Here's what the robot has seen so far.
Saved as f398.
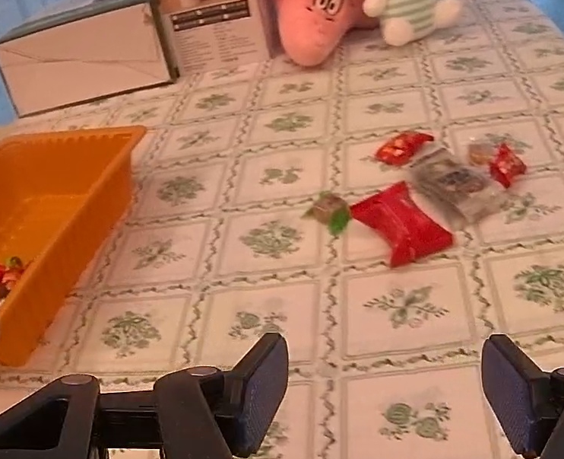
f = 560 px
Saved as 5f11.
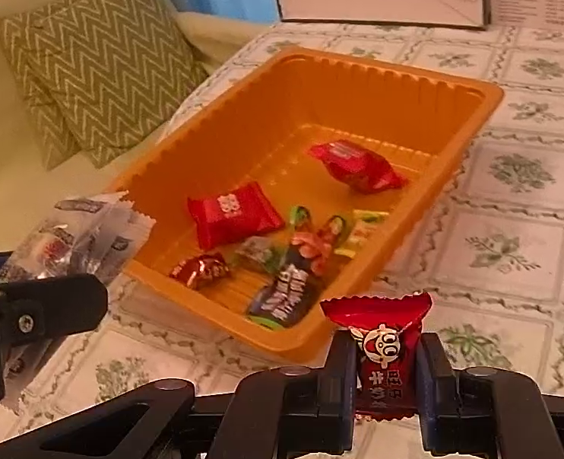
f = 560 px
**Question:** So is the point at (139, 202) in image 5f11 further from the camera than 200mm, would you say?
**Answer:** yes

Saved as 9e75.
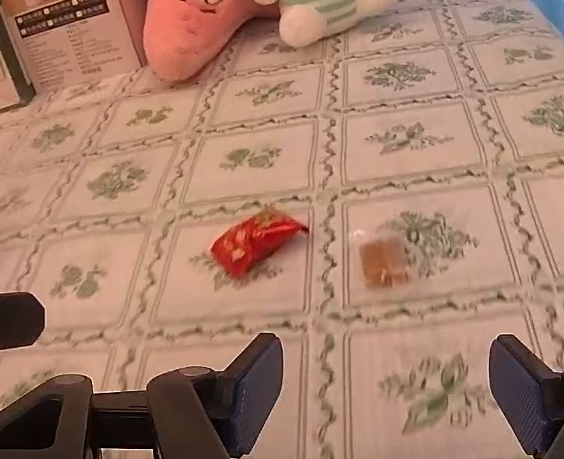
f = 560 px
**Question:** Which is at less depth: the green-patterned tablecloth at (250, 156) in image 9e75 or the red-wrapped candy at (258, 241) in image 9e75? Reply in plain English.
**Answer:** The red-wrapped candy, by the look of it.

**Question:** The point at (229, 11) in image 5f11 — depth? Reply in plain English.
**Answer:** 1395mm from the camera.

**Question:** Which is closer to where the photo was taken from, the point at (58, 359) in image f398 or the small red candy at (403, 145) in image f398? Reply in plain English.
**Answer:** The point at (58, 359) in image f398 sits closer.

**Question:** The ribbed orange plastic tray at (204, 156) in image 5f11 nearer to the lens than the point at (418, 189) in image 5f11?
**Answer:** no

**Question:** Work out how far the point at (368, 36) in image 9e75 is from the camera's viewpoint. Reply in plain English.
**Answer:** It's roughly 468mm from the lens.

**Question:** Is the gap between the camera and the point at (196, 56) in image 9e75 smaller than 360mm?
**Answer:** no

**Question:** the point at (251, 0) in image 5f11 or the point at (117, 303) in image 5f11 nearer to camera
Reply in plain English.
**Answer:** The point at (117, 303) in image 5f11.

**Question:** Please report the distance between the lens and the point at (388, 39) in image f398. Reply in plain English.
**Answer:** I'd estimate 659mm.

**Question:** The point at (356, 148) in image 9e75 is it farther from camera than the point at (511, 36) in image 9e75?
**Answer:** no

